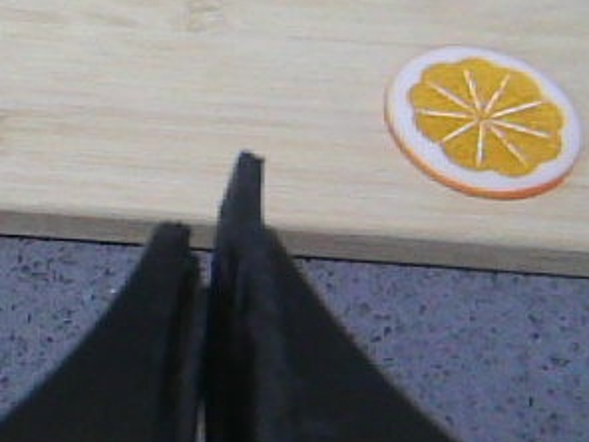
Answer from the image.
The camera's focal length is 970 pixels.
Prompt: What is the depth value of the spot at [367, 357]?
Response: 93 mm

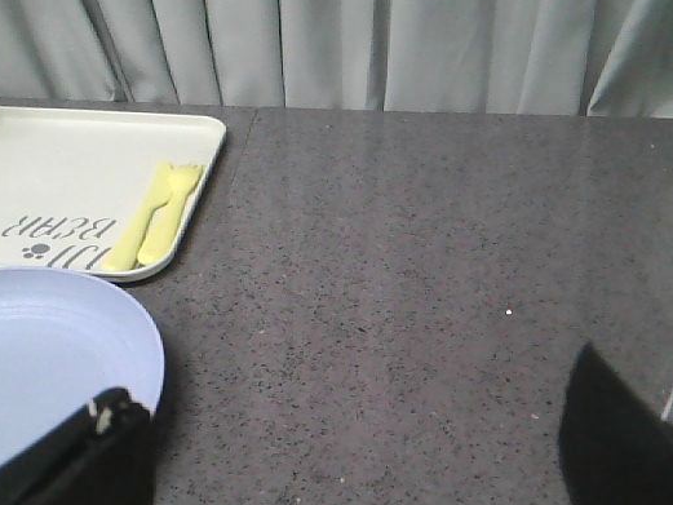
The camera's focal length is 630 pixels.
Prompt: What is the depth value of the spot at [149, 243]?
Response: 496 mm

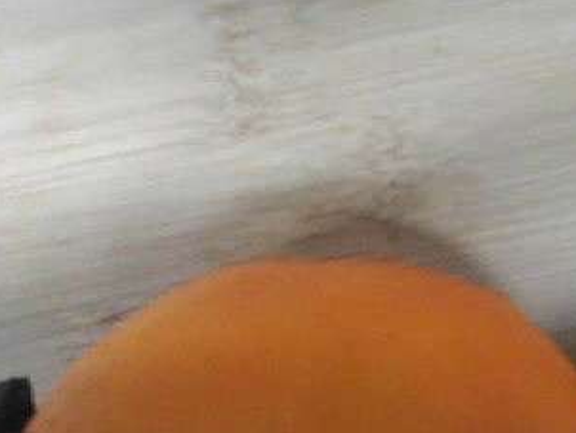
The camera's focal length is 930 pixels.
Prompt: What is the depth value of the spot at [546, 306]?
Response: 131 mm

